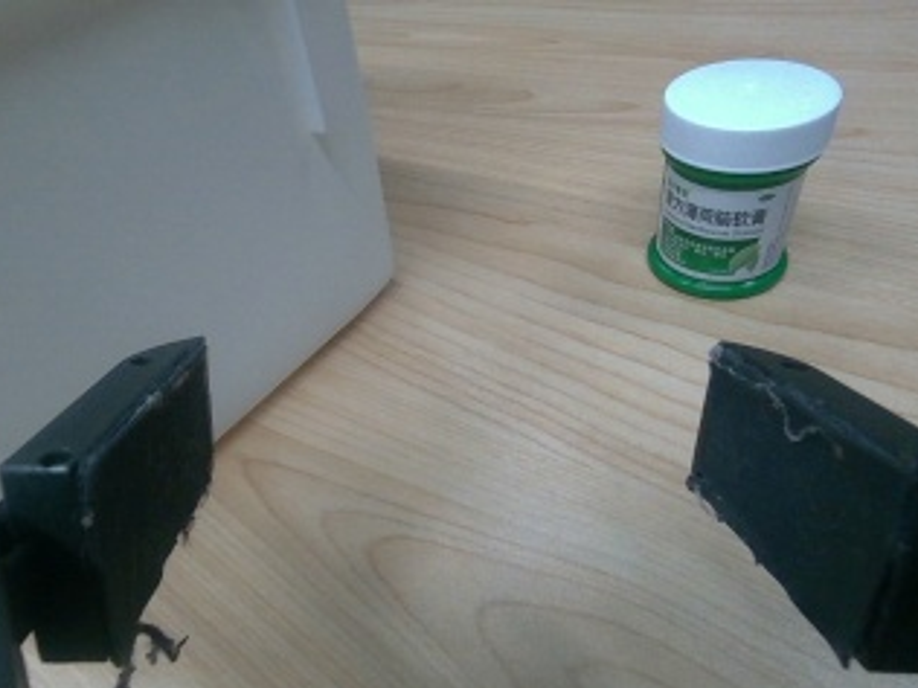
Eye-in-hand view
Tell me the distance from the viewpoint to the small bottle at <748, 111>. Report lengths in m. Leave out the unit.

0.15

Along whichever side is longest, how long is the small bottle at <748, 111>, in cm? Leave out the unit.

7

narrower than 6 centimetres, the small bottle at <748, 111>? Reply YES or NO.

YES

